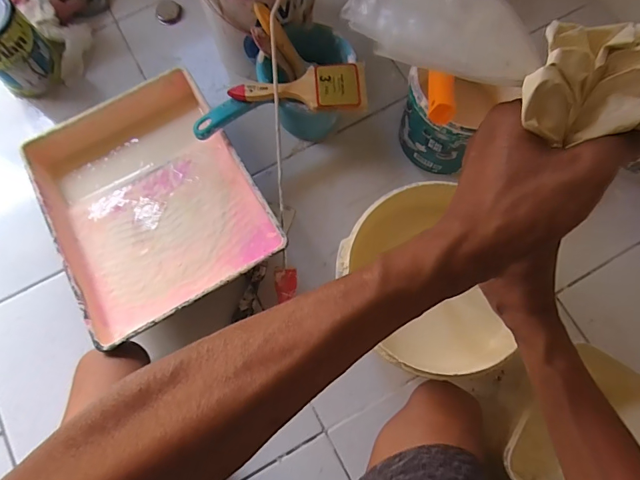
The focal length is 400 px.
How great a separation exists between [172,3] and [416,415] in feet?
2.701

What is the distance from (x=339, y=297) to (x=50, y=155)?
0.635m

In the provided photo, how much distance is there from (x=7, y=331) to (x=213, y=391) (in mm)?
636

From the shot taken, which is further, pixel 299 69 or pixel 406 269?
pixel 299 69

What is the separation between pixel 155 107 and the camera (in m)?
0.660

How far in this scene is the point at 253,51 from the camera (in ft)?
2.087

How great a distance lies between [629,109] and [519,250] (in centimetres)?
7.9

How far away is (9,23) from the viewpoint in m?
0.612

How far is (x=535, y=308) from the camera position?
0.293 meters

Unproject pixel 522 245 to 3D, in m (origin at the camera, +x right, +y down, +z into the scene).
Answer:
(0.093, 0.003, 0.183)

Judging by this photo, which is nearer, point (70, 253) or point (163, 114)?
point (70, 253)

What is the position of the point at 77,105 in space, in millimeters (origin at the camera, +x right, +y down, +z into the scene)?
(-451, -251, 736)

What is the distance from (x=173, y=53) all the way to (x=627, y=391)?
2.912ft

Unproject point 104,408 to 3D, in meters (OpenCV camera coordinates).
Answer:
(-0.094, 0.073, 0.172)

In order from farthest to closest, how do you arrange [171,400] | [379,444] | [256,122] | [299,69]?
[256,122] → [299,69] → [379,444] → [171,400]

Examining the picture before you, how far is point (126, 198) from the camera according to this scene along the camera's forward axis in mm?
621

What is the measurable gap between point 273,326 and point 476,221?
0.349ft

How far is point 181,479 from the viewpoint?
179 millimetres

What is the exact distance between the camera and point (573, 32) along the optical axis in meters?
0.180

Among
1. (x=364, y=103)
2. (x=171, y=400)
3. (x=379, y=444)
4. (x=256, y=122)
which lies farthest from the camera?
(x=256, y=122)

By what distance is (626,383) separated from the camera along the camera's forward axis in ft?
1.626

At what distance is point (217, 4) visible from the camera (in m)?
0.562
